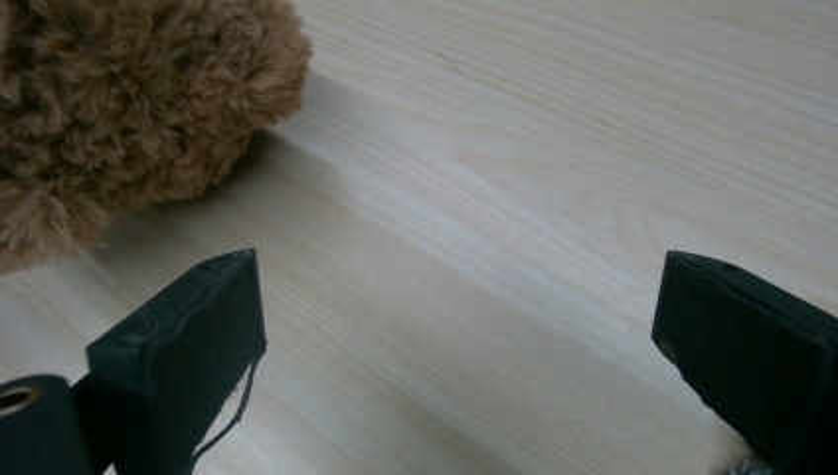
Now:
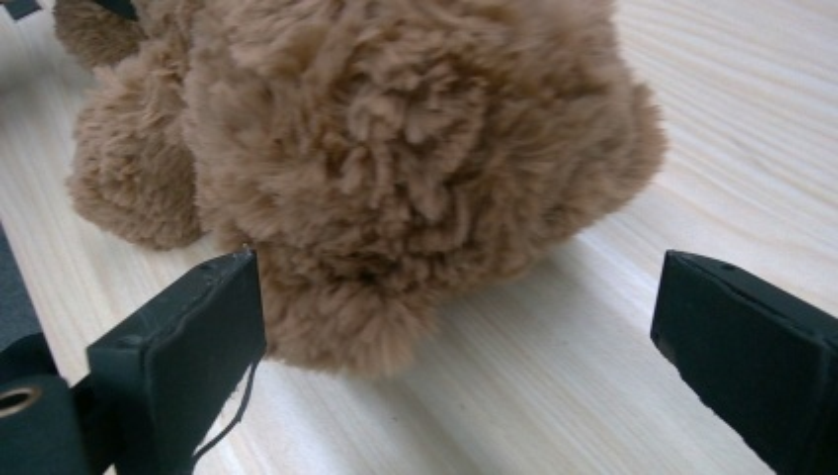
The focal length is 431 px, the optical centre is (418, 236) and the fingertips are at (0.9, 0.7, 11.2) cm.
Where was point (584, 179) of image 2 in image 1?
[197, 69]
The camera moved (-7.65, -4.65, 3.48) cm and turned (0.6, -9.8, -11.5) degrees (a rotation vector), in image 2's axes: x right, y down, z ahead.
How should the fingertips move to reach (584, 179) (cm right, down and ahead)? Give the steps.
In image 1: (197, 69)
Lens distortion: small
Without the rotation = (197, 69) rotated by (-0.6, 9.8, 11.5) degrees = (317, 53)
Parallax in x = 317 - 584 = -267 px
Pixels from centre = 317 - 418 = -101 px
Depth = (focal length × move right - pixels from centre × move ahead) / parallax = (431 × (-7.65) - (-101) × 3.48) / (-267) = (-3297.15 - (-351.48)) / (-267) = -2945.67 / (-267) = 11.0 cm
Right of the camera = (x - centre x) × depth / focal length = (584 - 418) × 11.0 / 431 = 4.2 cm
Down from the camera = (y - centre y) × depth / focal length = (179 - 236) × 11.0 / 431 = -1.5 cm
From the fingertips = (right, down, depth) - fingertips = (4.2, -1.5, 11.0) - (0.9, 0.7, 11.2) = (3.3, -2.2, -0.2) cm
Is that point where the fingertips would close? no
